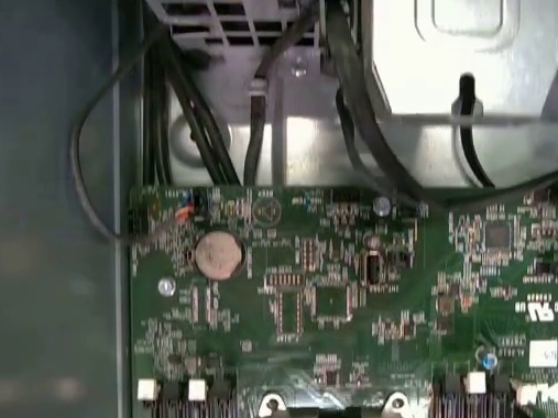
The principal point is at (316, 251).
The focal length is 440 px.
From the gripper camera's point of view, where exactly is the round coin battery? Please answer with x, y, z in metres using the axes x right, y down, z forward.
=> -0.042, 0.002, 0.186
